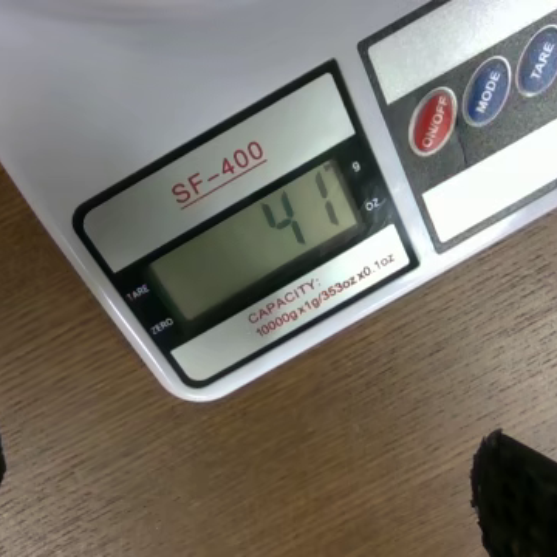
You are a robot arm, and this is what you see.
The display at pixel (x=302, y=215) on the left side of the tool? Write 1 for yes and 0 for no. 0
how far the scale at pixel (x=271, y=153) from gripper fingers
A rough figure will do. 7 centimetres
in my own camera frame should I move up or down so I'm pointing straight at the display up
How far to go forward till I'm level with the display? A rough figure will do. 4 centimetres
